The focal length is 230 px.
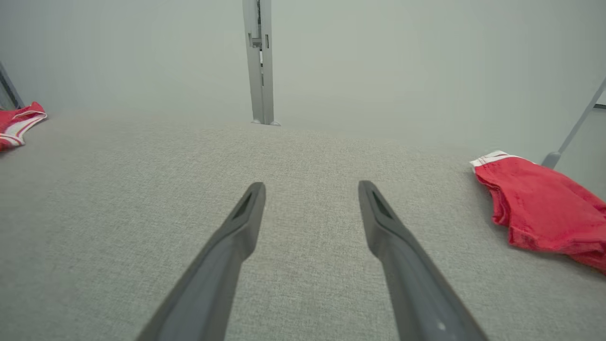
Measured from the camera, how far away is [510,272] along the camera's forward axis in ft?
0.69

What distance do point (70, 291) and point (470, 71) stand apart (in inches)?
35.65

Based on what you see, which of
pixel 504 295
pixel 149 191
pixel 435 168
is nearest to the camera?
pixel 504 295

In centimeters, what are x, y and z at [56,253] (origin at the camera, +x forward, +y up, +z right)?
(20.3, -7.6, -22.6)

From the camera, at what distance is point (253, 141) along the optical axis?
1.273ft

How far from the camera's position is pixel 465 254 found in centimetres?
22.3

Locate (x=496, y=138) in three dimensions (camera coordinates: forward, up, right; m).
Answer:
(0.742, 0.108, 0.636)

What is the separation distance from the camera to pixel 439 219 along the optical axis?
26.1 centimetres

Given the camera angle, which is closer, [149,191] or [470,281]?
[470,281]

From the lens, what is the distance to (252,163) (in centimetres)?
32.7

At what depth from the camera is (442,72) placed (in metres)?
0.66

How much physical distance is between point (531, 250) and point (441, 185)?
114 millimetres

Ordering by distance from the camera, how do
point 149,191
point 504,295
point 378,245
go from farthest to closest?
point 149,191 > point 504,295 > point 378,245

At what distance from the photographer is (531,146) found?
2.436 ft

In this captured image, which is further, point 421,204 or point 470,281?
point 421,204

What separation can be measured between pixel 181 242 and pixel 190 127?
272 millimetres

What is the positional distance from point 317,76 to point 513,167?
55.6 centimetres

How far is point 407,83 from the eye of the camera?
0.69 metres

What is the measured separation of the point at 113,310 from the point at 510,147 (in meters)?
1.03

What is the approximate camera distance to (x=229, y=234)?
7.8 centimetres

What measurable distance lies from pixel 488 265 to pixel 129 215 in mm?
360

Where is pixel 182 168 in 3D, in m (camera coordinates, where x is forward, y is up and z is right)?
(0.310, 0.004, -0.159)
